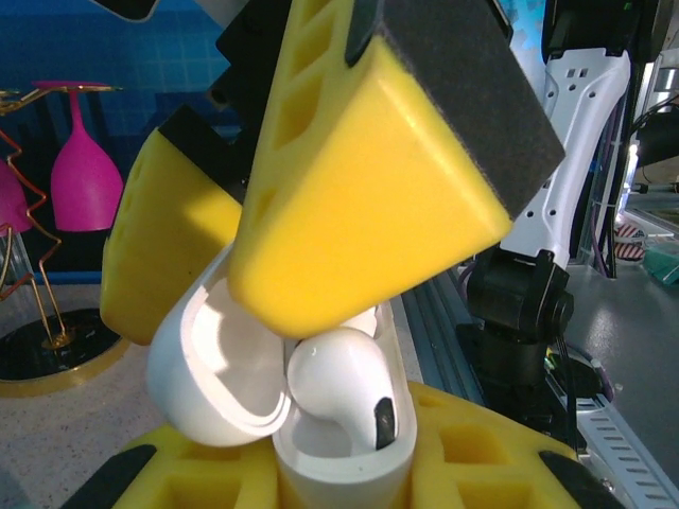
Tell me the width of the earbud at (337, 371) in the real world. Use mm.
Approx. 13 millimeters

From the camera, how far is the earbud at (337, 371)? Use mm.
Approx. 57 millimeters

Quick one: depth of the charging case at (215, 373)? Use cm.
Approx. 5.2 centimeters

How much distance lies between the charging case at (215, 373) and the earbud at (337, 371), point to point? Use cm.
Approx. 1.6 centimeters

